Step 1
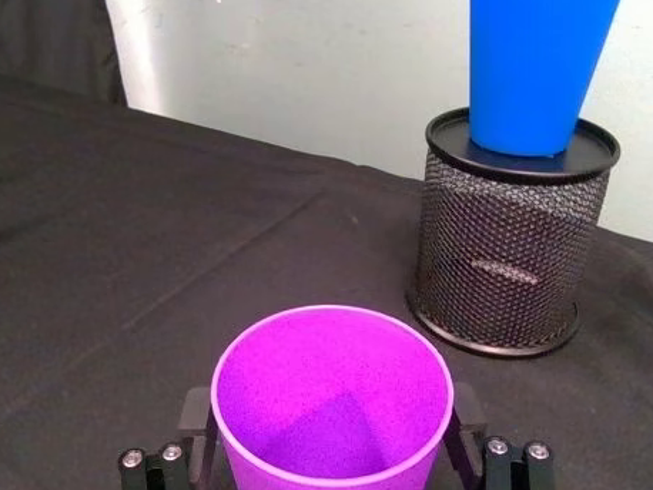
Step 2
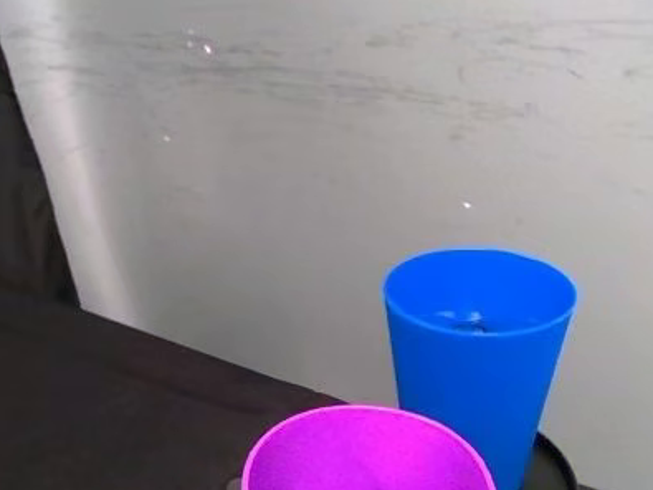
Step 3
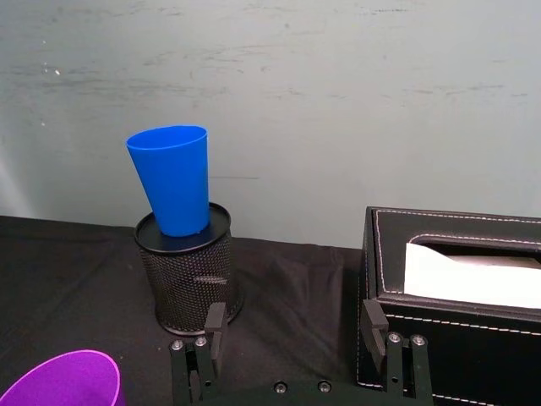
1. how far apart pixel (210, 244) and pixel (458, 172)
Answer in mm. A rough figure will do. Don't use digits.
Five hundred forty-six millimetres.
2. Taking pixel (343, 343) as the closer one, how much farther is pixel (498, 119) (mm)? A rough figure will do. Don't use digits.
Two hundred seventy-four millimetres.
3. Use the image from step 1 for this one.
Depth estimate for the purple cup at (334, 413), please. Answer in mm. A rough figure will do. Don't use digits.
One hundred sixty-eight millimetres.
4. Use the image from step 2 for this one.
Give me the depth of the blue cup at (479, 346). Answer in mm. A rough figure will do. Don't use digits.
One hundred ninety-one millimetres.
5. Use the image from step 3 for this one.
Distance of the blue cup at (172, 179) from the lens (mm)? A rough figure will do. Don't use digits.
Two hundred forty-seven millimetres.
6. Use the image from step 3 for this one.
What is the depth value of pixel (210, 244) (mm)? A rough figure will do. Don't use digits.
Two hundred sixty-eight millimetres.
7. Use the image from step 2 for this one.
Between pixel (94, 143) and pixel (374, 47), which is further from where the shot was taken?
Pixel (94, 143).
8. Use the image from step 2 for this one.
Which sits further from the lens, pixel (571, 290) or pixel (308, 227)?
Pixel (308, 227).
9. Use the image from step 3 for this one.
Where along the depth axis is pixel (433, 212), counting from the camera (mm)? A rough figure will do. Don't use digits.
Two hundred ninety-six millimetres.
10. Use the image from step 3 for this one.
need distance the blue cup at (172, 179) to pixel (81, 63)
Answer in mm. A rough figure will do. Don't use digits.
Six hundred two millimetres.
